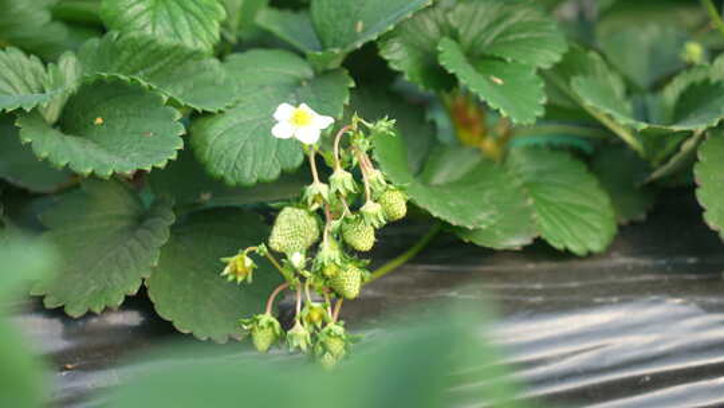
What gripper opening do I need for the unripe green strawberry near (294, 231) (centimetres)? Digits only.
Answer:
2.1
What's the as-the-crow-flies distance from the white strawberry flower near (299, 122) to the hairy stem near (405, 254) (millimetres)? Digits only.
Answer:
131
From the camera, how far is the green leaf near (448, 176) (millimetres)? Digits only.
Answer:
681
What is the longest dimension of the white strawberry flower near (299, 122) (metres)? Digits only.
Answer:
0.023
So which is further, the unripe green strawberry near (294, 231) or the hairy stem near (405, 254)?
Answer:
hairy stem
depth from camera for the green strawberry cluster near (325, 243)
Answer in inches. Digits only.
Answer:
21.3
